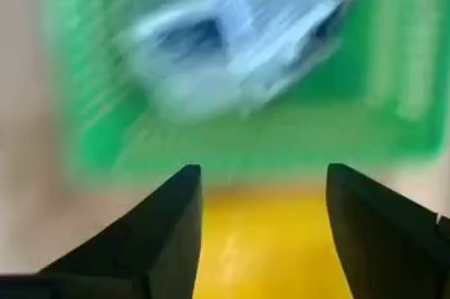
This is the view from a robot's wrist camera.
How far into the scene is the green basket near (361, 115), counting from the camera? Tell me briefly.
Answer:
20.8 centimetres, roughly.
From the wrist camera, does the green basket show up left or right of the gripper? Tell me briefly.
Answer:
My answer: right.
